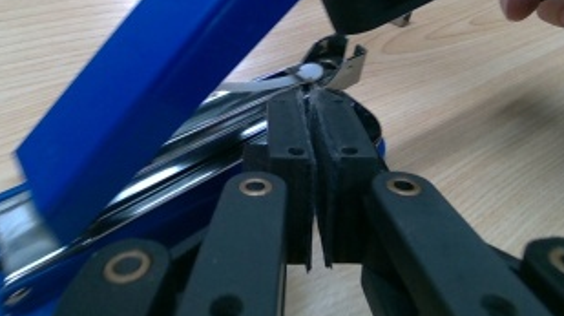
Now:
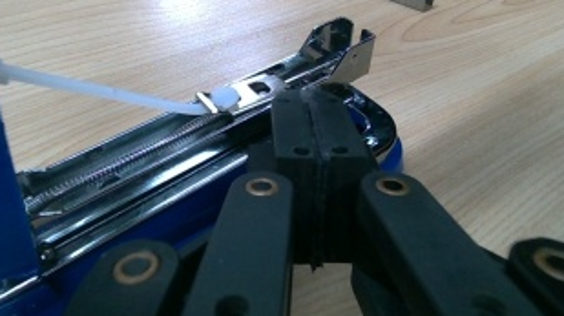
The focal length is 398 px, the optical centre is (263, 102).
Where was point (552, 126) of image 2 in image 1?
[508, 133]
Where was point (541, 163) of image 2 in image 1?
[499, 163]
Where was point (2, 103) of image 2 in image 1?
[16, 94]
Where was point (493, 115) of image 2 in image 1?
[461, 121]
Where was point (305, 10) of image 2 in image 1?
[295, 19]
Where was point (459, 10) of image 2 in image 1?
[432, 27]
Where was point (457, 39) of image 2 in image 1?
[430, 53]
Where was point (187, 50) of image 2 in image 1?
hidden
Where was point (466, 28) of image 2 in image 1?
[438, 44]
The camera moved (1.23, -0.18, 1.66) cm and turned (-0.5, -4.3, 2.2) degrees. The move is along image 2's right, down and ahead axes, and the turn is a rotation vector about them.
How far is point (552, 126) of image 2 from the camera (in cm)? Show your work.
Match in image 1: (508, 133)
Lens distortion: small
Corrected for the turn = (508, 133) rotated by (0.5, 4.3, -2.2) degrees = (552, 121)
Disparity in y = 121 - 126 = -5 px, too small to triangulate
Depth ≈ 15.0 cm
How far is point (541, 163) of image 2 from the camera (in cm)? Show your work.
Match in image 1: (499, 163)
Lens distortion: small
Corrected for the turn = (499, 163) rotated by (0.5, 4.3, -2.2) degrees = (543, 152)
Disparity in y = 152 - 163 = -11 px
Pixels from centre = 152 - 102 = 50 px
Depth = (focal length × move down - pixels from centre × move ahead) / disparity = (398 × (-0.18) - 50 × 1.66) / (-11) = (-71.64 - 83) / (-11) = -154.64 / (-11) = 14.1 cm
